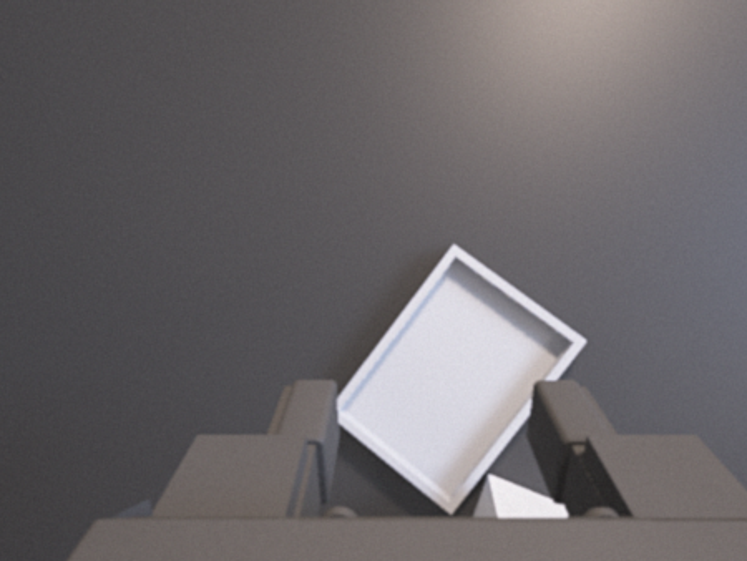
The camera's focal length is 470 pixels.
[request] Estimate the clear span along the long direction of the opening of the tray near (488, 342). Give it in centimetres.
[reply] 9.0
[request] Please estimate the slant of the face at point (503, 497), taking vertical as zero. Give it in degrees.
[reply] 0
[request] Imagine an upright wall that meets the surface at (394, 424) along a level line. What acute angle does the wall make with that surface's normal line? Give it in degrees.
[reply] 0
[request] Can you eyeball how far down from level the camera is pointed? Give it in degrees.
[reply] 79
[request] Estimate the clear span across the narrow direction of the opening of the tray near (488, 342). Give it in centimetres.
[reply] 6.4
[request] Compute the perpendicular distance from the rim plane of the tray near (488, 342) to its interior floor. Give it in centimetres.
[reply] 0.8
